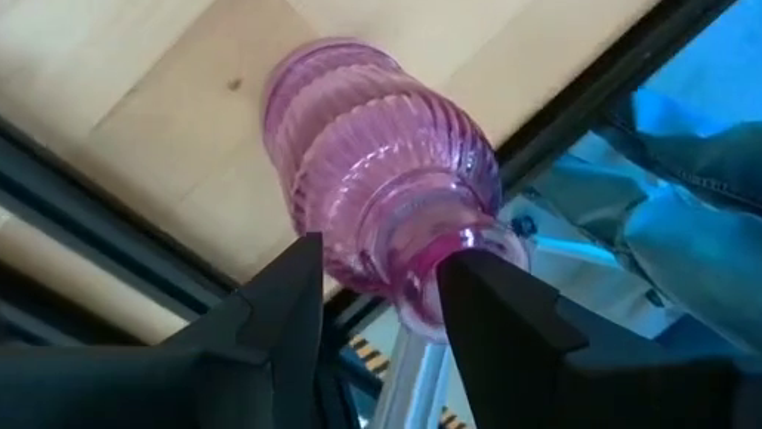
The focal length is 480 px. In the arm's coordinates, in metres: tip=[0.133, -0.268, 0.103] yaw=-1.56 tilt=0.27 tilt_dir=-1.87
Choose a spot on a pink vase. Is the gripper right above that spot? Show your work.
Pink vase: pixel (381, 154)
Going straight down, the gripper lands at: (352, 207)
Gap right in the image ≈ 0.011 m
Gap up in the image ≈ 0.011 m
Image right, in the arm's axes = (cos(yaw), sin(yaw)) = (cos(-1.56), sin(-1.56)) = (0.011, -1.000)
Image up, in the arm's axes = (-sin(yaw), cos(yaw)) = (1.000, 0.011)
Move = gap right · image right + gap up · image up = 0.011 · (0.011, -1.000) + 0.011 · (1.000, 0.011) = (0.011, -0.011) m
Target = tip + move = (0.133, -0.268) + (0.011, -0.011) = (0.144, -0.279) m
Distance to move = √(0.011² + (-0.011)²) = 0.016 m
Lined up (within 0.02 m)? 0.016 < 0.02, so yes
